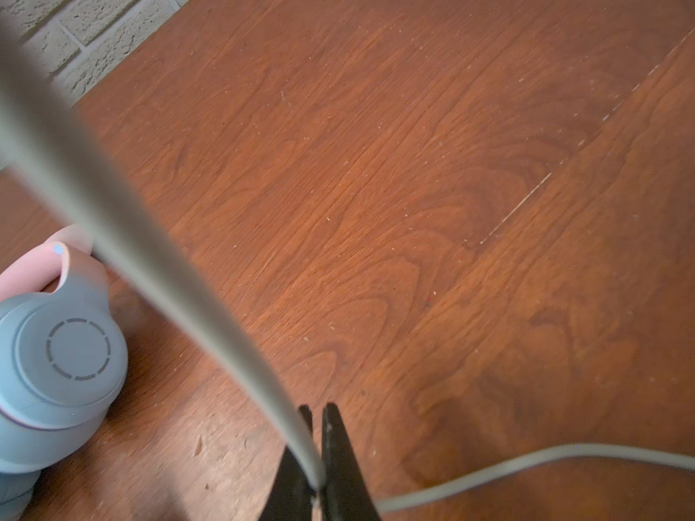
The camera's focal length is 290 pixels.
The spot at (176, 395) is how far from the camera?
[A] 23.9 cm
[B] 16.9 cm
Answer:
B
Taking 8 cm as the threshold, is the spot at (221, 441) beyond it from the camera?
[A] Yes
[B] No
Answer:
A
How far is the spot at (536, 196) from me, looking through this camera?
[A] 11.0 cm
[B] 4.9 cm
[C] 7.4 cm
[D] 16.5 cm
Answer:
D
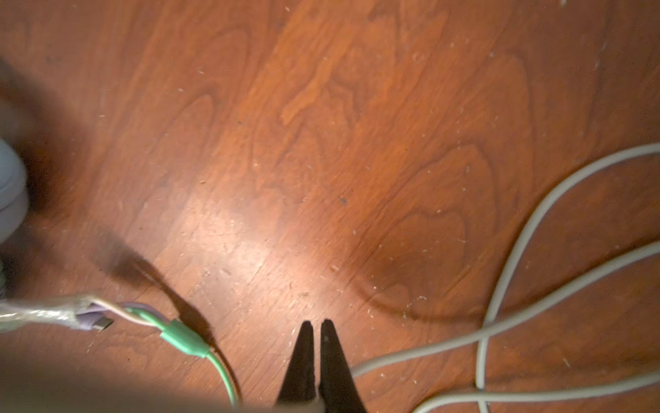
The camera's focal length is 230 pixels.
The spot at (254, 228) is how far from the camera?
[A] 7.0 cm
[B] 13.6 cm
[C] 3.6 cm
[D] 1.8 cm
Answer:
B
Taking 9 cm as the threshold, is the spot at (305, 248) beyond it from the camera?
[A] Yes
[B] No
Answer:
A
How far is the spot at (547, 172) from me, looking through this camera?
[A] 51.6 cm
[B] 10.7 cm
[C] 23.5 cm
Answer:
B
